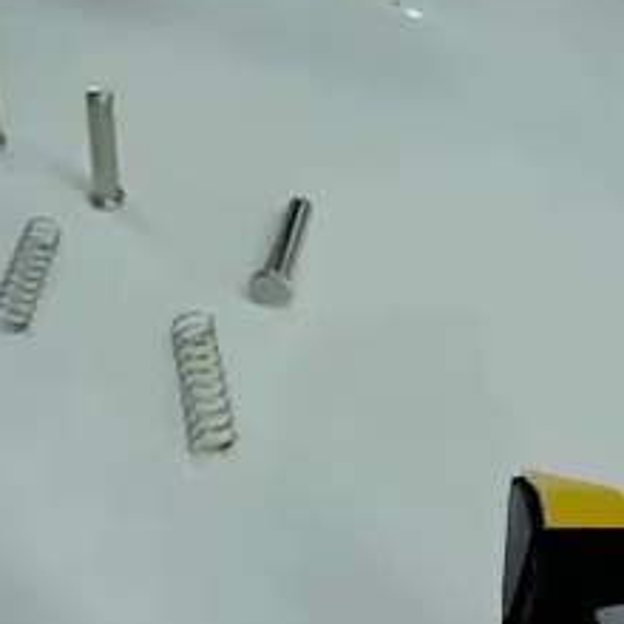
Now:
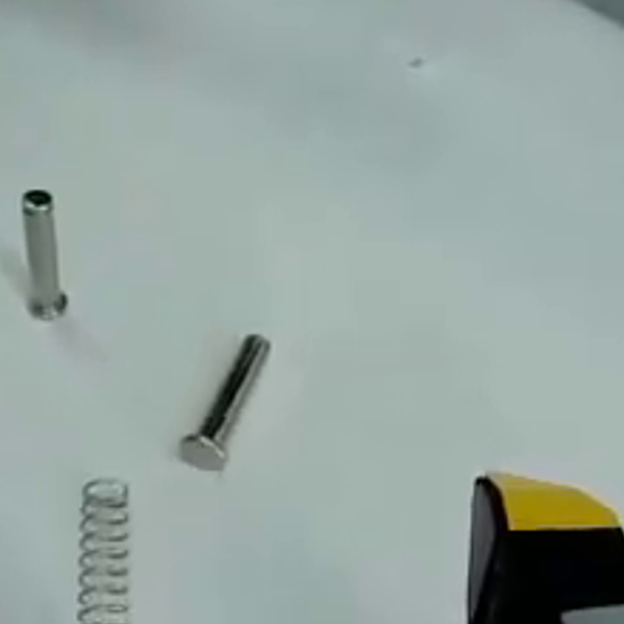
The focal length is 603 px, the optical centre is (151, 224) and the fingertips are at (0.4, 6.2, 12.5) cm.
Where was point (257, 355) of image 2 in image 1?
[301, 211]
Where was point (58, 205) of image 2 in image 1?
[115, 104]
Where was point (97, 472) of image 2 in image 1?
[181, 310]
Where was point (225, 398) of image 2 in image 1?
[282, 241]
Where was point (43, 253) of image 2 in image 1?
[104, 147]
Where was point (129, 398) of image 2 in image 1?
[192, 260]
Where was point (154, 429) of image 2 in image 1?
[223, 275]
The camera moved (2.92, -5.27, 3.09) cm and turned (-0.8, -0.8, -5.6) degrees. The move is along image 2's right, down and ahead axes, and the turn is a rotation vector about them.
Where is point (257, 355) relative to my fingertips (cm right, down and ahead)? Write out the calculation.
Same point in image 1: (301, 211)
Lens distortion: small
Corrected for the turn = (301, 211) rotated by (0.8, 0.8, 5.6) degrees = (311, 218)
Parallax in y = 218 - 355 = -137 px
Pixels from centre = 218 - 224 = -6 px
Depth = (focal length * move down - pixels from centre * move ahead) / parallax = (603 * (-5.27) - (-6) * 3.09) / (-137) = (-3177.81 - (-18.54)) / (-137) = -3159.27 / (-137) = 23.1 cm
Right of the camera: about 4.2 cm
Down from the camera: about 5.2 cm
Offset = (right, down, depth) - fingertips = (4.2, 5.2, 23.1) - (0.4, 6.2, 12.5) = (3.8, -1.0, 10.6) cm
Between the fingers? no
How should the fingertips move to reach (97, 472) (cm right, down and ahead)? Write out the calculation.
Same point in image 1: (181, 310)
Lens distortion: too large to triangulate
Depth: about 19.8 cm
Right of the camera: about -1.9 cm
Down from the camera: about 8.7 cm
Offset = (right, down, depth) - fingertips = (-1.9, 8.7, 19.8) - (0.4, 6.2, 12.5) = (-2.3, 2.5, 7.3) cm
Between the fingers? no
